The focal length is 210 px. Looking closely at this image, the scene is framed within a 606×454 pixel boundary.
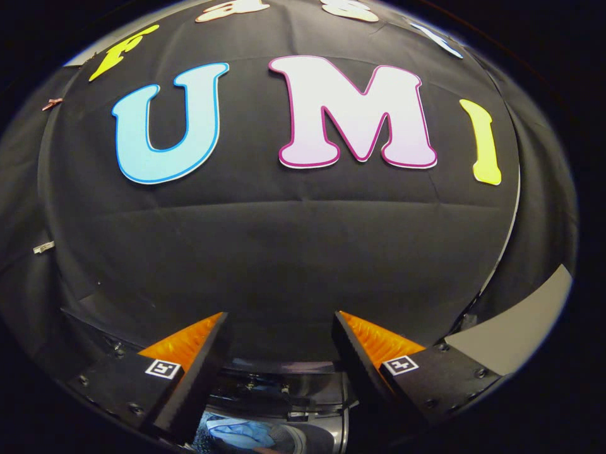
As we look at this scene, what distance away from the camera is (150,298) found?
0.467 meters

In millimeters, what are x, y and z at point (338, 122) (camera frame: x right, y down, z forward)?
(81, -256, 383)

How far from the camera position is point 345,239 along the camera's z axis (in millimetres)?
459

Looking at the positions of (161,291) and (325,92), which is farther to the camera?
(161,291)

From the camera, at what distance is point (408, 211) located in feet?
1.482

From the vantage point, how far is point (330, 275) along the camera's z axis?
0.479 metres

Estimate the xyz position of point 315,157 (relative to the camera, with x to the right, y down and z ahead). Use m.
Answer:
(0.029, -0.164, 0.406)

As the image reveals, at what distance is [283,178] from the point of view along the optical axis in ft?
1.360

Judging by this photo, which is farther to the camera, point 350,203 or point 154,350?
point 350,203

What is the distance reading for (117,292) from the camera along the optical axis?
45.7 cm

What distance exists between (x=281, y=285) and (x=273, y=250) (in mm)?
108

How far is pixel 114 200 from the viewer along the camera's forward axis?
1.253ft

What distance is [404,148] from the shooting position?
40.7cm

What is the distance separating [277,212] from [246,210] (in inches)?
2.61

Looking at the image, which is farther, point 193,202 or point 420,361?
point 193,202

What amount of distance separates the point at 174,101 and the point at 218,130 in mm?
165

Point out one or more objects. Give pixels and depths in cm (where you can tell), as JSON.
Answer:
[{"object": "grey panel", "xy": [517, 327]}, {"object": "small white clip", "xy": [43, 248]}, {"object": "black cloth wall", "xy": [277, 252], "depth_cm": 45.5}, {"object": "washing machine", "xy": [284, 388]}]

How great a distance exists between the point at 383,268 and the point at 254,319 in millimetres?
374
